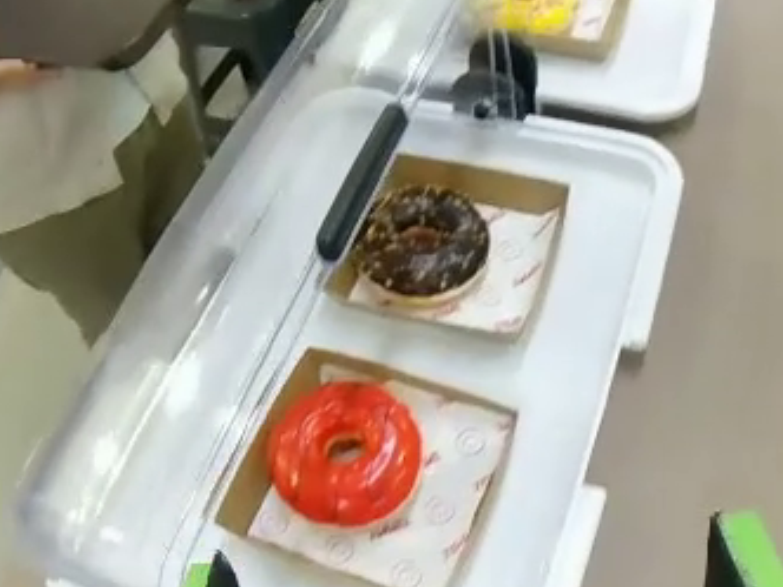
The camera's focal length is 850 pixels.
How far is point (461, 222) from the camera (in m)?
0.577
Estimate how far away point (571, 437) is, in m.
0.504
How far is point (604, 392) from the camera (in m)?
0.505
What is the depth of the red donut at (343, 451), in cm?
49.9
